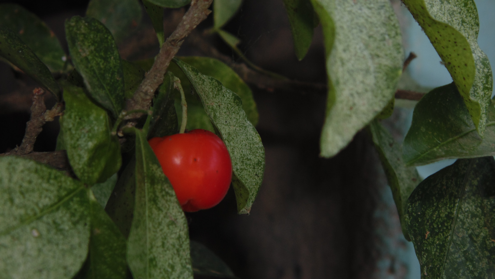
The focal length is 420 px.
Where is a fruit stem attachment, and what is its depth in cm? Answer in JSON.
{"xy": [182, 104], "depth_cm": 10.4}
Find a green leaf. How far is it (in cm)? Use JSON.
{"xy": [231, 134], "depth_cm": 9.7}
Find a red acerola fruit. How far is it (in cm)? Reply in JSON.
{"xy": [195, 167], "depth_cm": 9.6}
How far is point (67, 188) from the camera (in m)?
0.082
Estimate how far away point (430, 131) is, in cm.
9.9
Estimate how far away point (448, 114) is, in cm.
9.9
